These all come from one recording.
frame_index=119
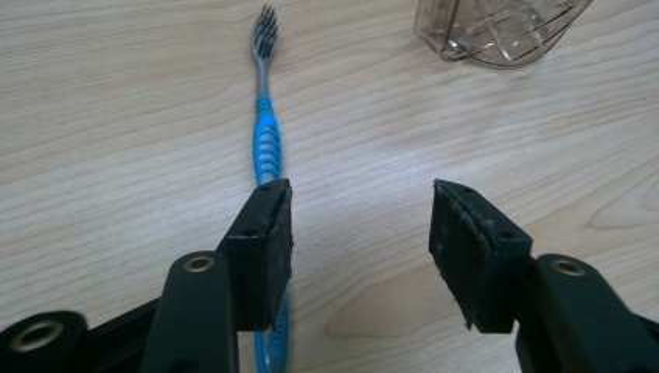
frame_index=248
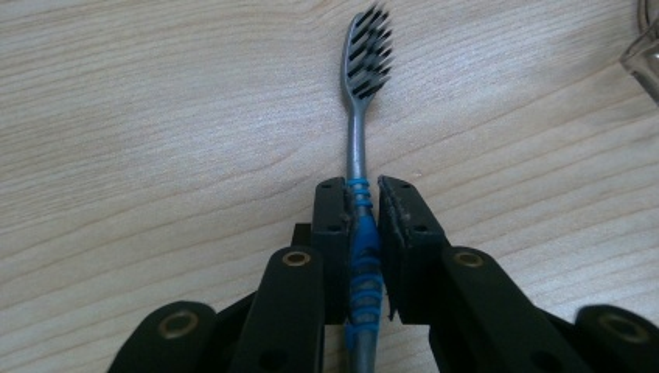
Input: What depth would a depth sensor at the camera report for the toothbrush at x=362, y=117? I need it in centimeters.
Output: 11.1 cm
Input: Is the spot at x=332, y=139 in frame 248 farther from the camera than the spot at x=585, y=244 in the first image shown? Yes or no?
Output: No
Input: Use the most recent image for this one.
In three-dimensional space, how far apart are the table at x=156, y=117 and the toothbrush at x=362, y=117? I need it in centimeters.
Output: 7.2 cm
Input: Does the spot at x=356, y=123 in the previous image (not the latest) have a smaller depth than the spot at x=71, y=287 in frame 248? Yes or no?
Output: No
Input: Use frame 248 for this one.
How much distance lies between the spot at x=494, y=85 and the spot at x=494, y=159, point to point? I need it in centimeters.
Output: 2.6 cm
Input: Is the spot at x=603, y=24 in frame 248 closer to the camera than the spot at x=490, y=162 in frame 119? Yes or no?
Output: Yes
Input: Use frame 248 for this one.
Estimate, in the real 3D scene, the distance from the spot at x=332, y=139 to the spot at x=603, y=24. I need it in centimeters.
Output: 10.6 cm
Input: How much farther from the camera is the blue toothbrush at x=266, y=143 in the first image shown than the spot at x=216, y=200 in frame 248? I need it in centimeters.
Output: 3.9 cm
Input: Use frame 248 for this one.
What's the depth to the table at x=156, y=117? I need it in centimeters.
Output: 11.8 cm
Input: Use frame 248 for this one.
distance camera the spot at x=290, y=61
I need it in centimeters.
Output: 12.0 cm
